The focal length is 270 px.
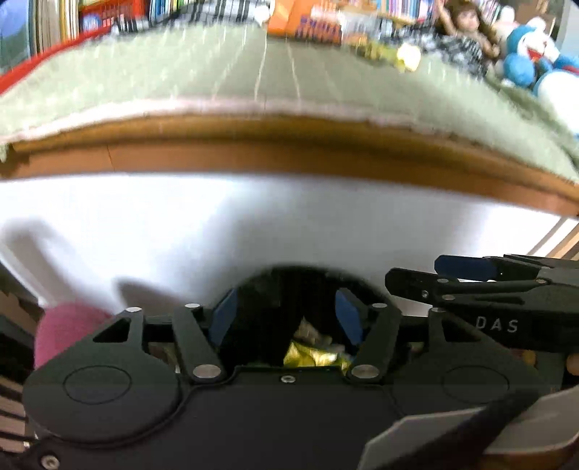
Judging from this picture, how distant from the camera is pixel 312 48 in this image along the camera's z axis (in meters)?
0.30

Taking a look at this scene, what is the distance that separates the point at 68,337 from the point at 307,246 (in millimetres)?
313

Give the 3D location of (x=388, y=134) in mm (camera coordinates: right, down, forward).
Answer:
(79, -72, 191)

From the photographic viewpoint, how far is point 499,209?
31.5 centimetres

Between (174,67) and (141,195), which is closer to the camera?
(174,67)

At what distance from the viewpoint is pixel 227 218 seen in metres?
0.32

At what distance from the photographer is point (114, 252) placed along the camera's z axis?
37.0 centimetres

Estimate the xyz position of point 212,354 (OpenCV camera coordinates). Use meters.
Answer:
(-0.020, 0.035, 0.066)

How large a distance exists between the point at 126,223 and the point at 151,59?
8.47 inches

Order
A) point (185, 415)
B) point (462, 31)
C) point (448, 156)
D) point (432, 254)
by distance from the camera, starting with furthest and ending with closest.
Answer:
1. point (462, 31)
2. point (432, 254)
3. point (448, 156)
4. point (185, 415)

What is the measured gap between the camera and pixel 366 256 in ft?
1.25

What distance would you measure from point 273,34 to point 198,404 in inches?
17.63

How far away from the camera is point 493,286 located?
10.2 cm

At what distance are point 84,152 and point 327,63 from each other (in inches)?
10.80

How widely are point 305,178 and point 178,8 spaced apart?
0.65 m

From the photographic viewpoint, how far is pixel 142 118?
17.3 cm

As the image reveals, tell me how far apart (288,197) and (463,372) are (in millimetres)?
260

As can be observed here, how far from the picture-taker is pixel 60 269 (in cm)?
42.1

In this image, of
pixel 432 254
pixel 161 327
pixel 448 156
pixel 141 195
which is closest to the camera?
pixel 161 327

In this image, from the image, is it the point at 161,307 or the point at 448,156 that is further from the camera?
the point at 161,307

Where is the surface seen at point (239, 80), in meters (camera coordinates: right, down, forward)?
(-0.040, -0.121, 0.196)

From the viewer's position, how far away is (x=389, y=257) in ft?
1.26

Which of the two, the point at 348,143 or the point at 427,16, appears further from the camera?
the point at 427,16
